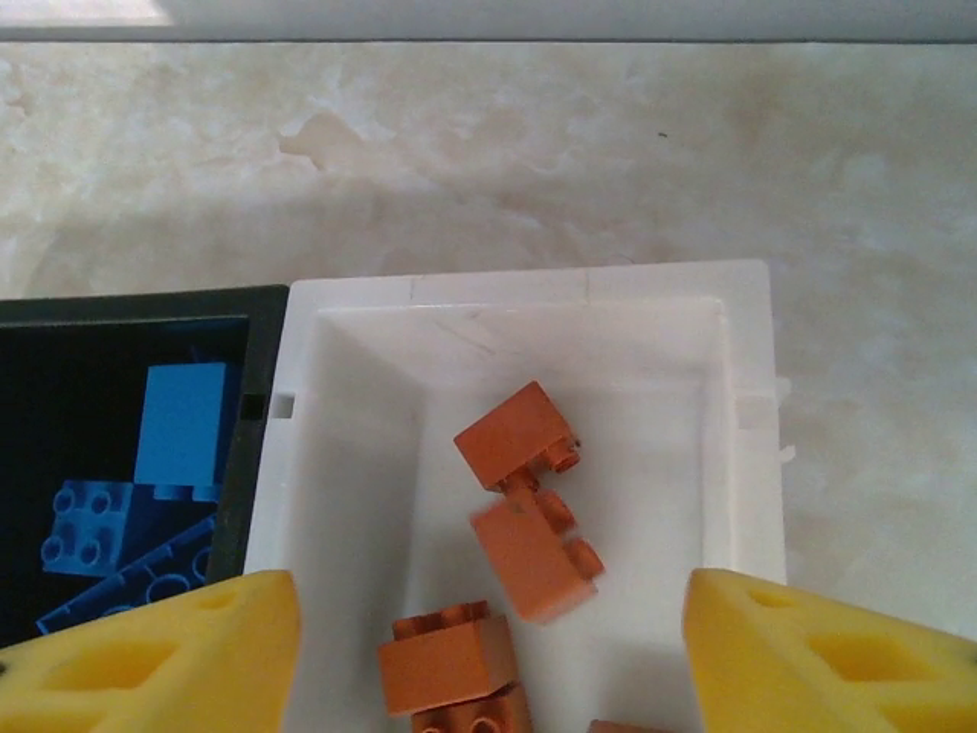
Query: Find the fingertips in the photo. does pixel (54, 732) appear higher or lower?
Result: lower
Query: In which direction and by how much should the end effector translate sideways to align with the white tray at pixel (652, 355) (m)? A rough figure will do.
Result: right by 0.04 metres
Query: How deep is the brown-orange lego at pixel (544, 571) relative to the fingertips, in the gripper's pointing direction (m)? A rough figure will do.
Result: 0.06 metres
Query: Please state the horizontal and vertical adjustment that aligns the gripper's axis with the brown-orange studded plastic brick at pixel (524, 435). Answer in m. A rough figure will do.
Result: right by 0.01 metres, down by 0.02 metres
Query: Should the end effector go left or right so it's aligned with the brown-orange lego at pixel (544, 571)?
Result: right
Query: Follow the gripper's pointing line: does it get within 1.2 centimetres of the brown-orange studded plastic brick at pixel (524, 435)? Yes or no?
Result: no
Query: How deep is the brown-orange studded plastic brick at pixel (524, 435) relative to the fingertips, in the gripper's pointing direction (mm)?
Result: 85 millimetres
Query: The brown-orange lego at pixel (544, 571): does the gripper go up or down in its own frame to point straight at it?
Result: down
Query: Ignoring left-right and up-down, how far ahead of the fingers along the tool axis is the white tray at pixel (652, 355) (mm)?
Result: 82 millimetres
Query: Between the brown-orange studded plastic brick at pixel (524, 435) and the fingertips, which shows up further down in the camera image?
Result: the fingertips
